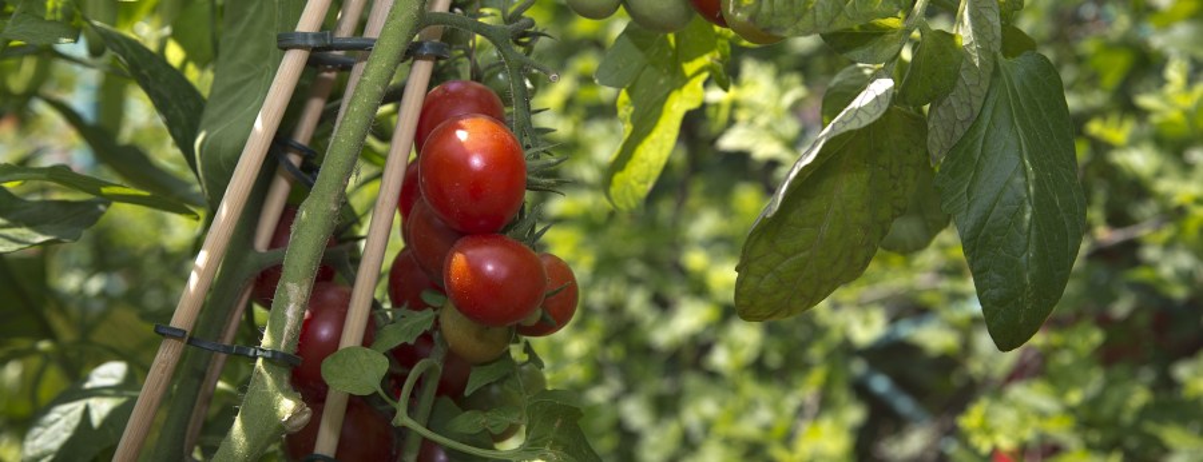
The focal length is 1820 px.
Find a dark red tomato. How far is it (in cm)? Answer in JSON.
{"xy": [473, 174], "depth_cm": 50.8}
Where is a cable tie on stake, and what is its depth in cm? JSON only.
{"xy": [227, 347], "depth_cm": 52.9}
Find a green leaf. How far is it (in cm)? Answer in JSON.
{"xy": [1016, 198], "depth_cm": 50.8}
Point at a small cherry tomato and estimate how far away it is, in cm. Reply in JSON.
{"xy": [493, 279], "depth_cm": 50.8}
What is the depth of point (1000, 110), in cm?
52.1
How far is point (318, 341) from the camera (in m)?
0.543
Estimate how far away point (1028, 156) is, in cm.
51.1
